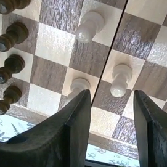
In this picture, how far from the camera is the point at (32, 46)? 20.1 centimetres.
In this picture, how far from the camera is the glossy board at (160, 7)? 15.5 centimetres.
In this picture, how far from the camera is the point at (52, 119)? 10.0 centimetres.
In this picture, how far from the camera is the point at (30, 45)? 20.1 centimetres.
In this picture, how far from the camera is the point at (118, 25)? 17.0 centimetres.
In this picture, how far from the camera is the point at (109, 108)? 21.7 centimetres.
